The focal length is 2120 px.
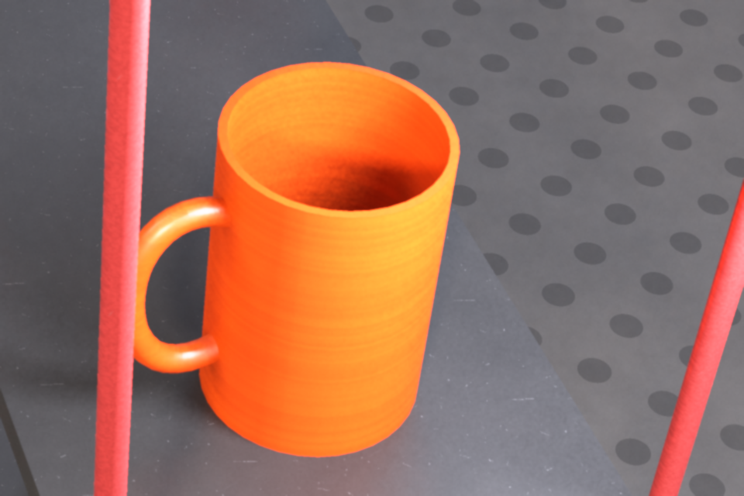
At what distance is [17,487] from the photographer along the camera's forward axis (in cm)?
107.1

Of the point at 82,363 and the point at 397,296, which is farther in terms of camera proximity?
the point at 82,363

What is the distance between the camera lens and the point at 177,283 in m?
0.797

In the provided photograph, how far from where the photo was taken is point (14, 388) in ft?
2.454

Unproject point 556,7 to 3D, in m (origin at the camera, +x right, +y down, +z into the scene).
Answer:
(0.128, -0.166, 1.461)

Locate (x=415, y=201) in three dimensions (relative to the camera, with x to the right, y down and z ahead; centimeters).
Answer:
(1.4, -1.5, 67.4)

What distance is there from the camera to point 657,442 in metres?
1.165

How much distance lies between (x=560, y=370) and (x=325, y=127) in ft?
1.606

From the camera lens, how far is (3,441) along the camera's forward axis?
1.093 m

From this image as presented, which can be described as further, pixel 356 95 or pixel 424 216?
pixel 356 95

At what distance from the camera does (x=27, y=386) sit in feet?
2.459

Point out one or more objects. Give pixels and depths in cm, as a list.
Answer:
- mug [309, 274]: 68.2 cm

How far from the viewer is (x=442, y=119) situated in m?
0.706

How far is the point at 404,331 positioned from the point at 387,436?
0.053 meters

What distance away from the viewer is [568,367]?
1.201 m

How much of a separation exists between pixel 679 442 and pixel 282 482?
0.137 meters

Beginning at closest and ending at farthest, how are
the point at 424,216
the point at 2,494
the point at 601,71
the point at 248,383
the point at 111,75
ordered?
1. the point at 111,75
2. the point at 424,216
3. the point at 248,383
4. the point at 2,494
5. the point at 601,71

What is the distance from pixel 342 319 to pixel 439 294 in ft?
0.387
